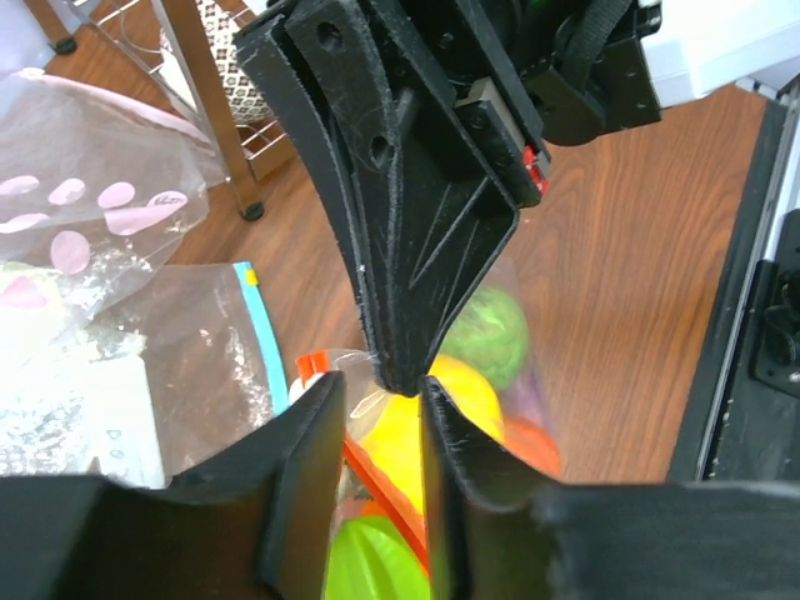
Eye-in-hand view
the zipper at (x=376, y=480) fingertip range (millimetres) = 34
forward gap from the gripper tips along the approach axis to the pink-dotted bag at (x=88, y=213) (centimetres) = 18.3
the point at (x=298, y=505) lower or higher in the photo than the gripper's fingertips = lower
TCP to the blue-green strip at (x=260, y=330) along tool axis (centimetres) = 17.9
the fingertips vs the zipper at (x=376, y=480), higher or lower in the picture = higher
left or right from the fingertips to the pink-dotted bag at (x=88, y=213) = left
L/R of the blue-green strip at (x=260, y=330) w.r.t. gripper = left
